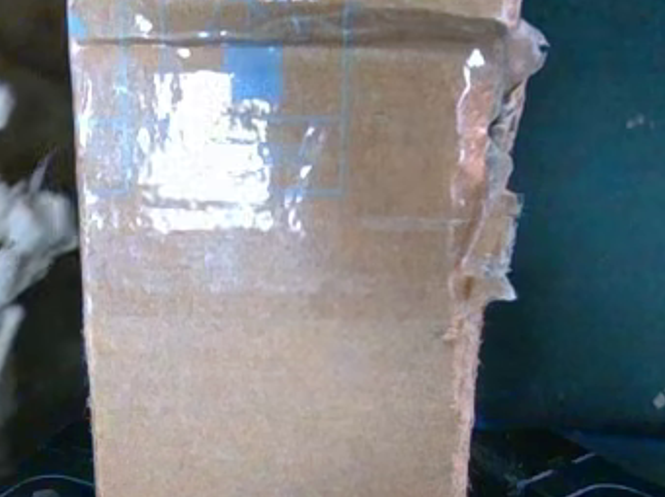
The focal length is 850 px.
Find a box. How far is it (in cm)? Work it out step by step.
Position in the image: (272, 379)
Opposite edges: (84, 330), (478, 330)
Apparent size = 478 - 84 = 394 px
Real size ≈ 5.3 cm
Depth = focal length · real size / apparent size = 850 · 5.3 / 394 = 11.4 cm
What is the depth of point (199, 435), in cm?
11.8
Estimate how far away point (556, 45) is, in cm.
28.8
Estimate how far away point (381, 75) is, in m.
0.104
